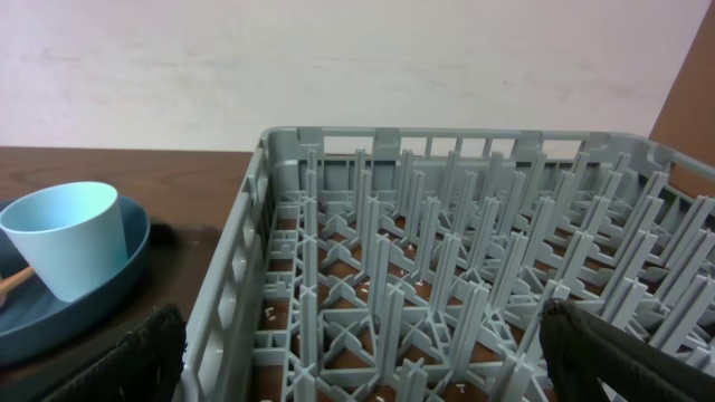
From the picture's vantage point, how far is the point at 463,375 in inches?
10.23

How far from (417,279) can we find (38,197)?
1.100ft

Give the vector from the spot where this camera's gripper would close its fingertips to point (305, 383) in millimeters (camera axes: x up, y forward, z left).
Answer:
(-82, 134, 31)

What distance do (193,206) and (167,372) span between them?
15.92 inches

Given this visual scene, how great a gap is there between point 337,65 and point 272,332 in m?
0.406

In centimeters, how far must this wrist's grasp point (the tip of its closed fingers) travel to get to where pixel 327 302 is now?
22.8

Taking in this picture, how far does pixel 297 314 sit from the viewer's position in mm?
298

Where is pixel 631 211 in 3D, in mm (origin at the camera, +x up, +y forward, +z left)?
(-15, 433, -335)

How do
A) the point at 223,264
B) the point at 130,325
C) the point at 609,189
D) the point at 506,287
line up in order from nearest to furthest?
the point at 130,325 → the point at 223,264 → the point at 506,287 → the point at 609,189

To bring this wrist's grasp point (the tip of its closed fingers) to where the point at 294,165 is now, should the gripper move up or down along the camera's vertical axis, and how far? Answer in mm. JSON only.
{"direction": "up", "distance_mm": 76}

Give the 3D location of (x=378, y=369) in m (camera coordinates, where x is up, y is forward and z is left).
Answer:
(-0.119, 0.253, -0.017)

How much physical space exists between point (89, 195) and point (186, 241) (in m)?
0.108

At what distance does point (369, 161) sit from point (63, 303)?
0.334m

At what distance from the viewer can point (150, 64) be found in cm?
53.2

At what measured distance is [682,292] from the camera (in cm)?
32.1

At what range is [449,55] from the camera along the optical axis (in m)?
0.542

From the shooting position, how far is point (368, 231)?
0.357m

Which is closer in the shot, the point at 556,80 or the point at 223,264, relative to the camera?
the point at 223,264

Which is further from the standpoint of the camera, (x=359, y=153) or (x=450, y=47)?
(x=450, y=47)

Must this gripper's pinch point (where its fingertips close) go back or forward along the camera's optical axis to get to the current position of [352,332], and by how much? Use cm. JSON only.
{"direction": "forward", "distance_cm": 19.0}

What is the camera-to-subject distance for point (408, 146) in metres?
0.497

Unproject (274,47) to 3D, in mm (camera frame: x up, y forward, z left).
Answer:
(223, 529, 117)

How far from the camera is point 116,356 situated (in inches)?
2.74

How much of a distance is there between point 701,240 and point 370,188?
31.3 cm

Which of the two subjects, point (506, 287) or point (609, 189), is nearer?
point (506, 287)

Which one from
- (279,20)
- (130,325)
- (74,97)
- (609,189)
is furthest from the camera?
(74,97)

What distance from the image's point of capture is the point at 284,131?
0.421 meters
